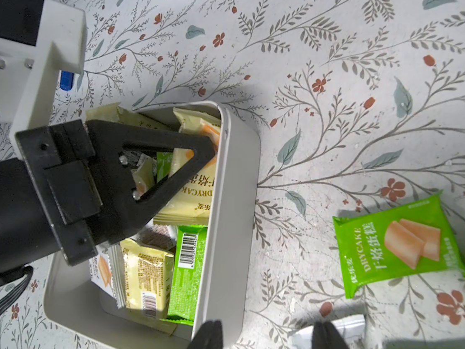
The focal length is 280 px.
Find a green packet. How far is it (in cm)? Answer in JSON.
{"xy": [396, 242], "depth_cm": 18.3}
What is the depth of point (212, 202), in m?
0.195
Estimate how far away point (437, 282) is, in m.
0.181
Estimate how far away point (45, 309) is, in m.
0.254
